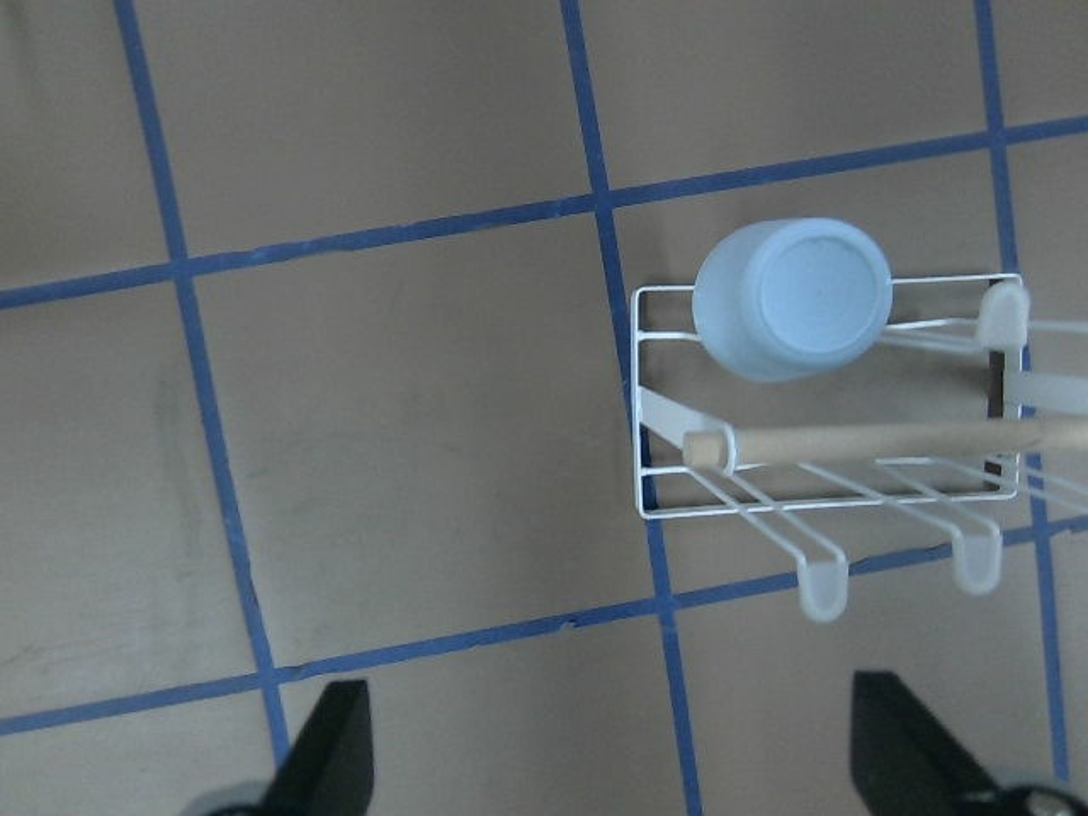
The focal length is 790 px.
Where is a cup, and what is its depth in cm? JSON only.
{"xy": [791, 301], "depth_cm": 29.9}
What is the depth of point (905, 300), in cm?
46.5
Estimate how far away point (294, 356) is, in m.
0.445
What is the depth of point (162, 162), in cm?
42.9
